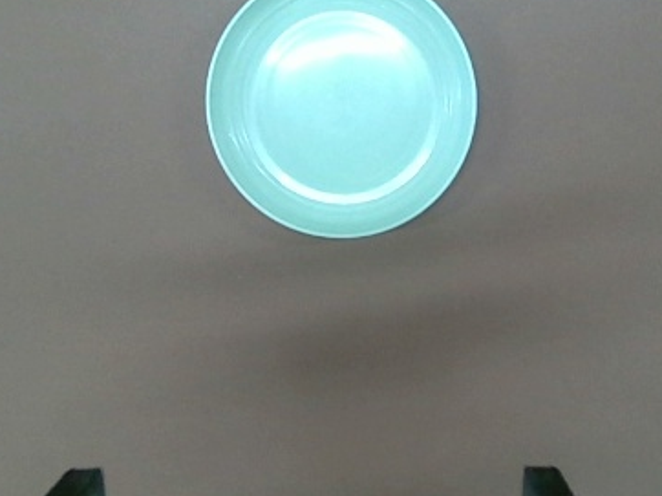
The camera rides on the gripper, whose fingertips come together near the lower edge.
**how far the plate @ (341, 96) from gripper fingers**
398 millimeters

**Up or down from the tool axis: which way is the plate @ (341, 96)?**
up

